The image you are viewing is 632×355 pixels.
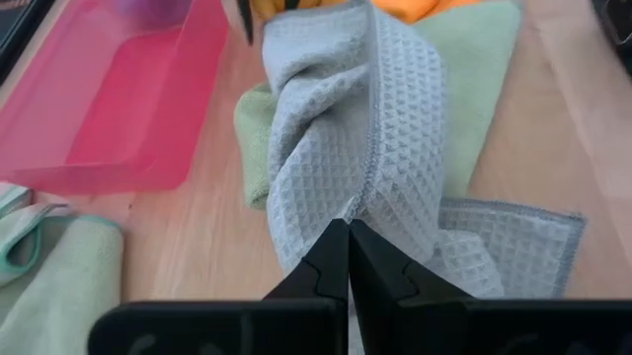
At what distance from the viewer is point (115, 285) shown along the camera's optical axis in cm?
25.9

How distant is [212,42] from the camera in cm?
35.3

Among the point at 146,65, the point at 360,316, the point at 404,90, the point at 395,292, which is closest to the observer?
the point at 395,292

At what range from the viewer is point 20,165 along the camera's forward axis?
1.044 ft

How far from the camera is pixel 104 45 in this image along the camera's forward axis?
0.416 m

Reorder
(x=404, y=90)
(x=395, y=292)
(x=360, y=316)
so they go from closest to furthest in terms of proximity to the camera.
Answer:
1. (x=395, y=292)
2. (x=360, y=316)
3. (x=404, y=90)

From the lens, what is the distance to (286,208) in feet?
0.488

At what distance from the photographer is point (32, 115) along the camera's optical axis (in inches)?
13.13

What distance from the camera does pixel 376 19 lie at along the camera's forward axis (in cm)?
16.6

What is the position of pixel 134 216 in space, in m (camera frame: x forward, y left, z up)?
(0.295, 0.171, -0.033)

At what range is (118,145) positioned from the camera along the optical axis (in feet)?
1.136

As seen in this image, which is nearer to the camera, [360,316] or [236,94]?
[360,316]

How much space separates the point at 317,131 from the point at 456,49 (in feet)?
0.558

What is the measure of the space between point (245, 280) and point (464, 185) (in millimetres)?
175

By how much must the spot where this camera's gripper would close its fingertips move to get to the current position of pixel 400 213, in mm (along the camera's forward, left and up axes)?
(17, -22, 6)

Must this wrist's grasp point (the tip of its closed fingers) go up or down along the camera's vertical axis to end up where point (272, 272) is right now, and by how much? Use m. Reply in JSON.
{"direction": "down", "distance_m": 0.050}

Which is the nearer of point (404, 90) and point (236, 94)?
point (404, 90)

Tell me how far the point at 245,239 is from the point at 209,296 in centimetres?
5.0

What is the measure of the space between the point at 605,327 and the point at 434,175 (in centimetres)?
10.5

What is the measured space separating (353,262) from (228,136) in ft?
0.817

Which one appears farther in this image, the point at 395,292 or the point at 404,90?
the point at 404,90

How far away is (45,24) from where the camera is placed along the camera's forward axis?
51.8cm

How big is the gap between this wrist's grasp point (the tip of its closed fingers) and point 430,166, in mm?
52

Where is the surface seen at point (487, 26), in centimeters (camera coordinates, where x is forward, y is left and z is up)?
(26.3, -14.0, 12.9)

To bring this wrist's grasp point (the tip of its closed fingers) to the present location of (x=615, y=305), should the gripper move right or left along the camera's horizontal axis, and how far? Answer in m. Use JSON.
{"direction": "right", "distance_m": 0.023}

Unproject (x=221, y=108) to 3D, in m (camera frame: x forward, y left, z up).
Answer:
(0.328, 0.100, 0.074)

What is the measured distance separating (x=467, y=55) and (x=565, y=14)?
0.343 feet
